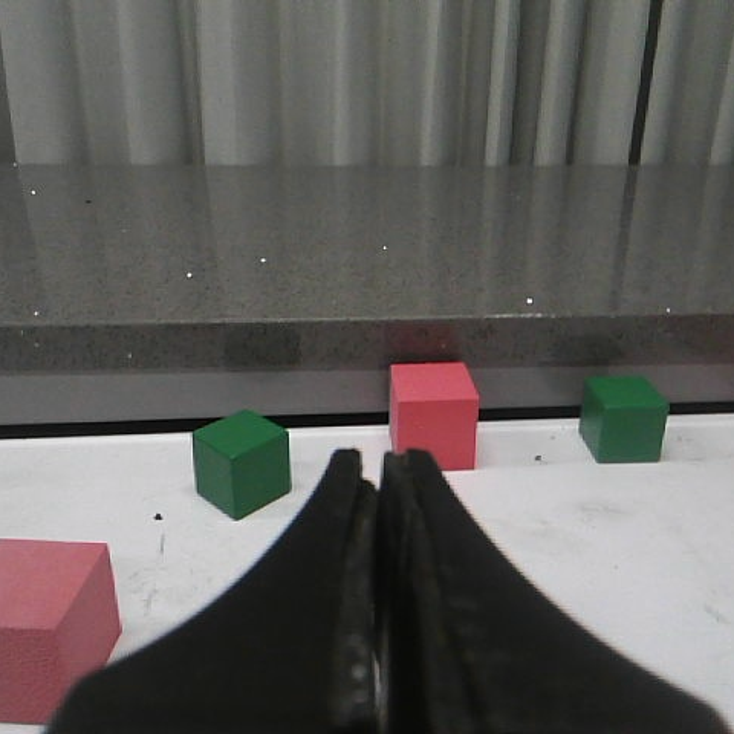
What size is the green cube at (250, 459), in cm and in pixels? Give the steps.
Real size ≈ 7.0 cm
Edges: (196, 483), (288, 443)
Size in the image = √((288 − 196)² + (483 − 443)²) = 100 px
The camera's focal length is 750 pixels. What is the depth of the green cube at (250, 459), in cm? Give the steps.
Depth = focal length × real size / size in the image = 750 × 7.0 / 100 = 52.5 cm
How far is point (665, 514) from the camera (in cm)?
51.0
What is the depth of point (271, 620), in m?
0.07
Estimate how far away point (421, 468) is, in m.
0.11
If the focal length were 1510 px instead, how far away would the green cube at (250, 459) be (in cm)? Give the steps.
Depth = focal length × real size / size in the image = 1510 × 7.0 / 100 = 105.7 cm
